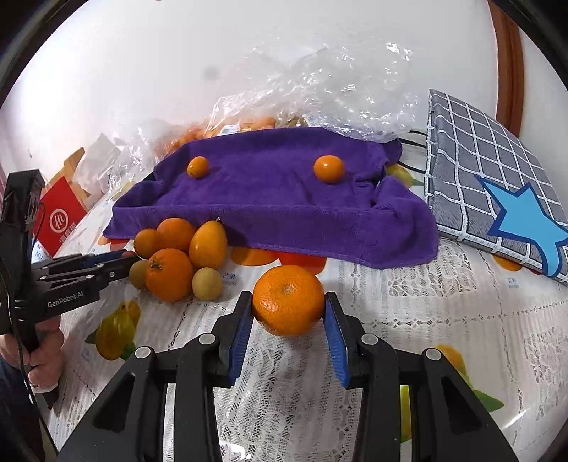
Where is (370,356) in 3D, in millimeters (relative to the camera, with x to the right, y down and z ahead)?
(29, 41, 66)

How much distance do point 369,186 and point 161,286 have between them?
0.206 metres

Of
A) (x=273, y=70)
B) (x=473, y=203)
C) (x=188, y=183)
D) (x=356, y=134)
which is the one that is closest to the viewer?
(x=473, y=203)

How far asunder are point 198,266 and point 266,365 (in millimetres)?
91

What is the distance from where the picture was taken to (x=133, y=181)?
0.368m

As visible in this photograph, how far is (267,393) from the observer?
10.3cm

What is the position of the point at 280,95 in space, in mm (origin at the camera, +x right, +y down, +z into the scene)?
(-16, -292, 367)

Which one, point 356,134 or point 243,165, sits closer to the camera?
point 356,134

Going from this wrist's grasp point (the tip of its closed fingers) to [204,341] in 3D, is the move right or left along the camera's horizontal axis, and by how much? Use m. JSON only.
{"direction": "left", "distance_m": 0.033}

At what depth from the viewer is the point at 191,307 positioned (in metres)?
0.153

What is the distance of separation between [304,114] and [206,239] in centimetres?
28.8

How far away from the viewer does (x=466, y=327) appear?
0.104 m

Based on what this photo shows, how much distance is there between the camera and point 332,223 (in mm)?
153

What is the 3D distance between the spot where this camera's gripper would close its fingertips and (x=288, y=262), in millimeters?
48

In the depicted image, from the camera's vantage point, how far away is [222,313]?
5.76 inches

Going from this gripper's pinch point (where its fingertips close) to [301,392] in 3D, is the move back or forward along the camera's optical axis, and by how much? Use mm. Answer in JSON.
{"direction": "back", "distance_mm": 28}

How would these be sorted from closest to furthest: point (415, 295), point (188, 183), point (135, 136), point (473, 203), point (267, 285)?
point (267, 285) < point (415, 295) < point (473, 203) < point (188, 183) < point (135, 136)

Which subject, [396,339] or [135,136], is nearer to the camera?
[396,339]

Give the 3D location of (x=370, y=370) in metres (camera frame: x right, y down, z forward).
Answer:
(0.028, 0.043, 0.061)

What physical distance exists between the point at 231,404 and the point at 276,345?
48mm

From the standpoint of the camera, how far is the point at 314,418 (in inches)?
3.49

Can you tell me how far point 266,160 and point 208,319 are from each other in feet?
0.782

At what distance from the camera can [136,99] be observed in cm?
45.0

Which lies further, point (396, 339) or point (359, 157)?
point (359, 157)

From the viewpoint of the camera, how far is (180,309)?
15.3cm

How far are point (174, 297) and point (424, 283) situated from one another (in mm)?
186

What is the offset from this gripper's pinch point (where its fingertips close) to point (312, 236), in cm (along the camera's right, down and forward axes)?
(1.7, -4.0, 3.4)
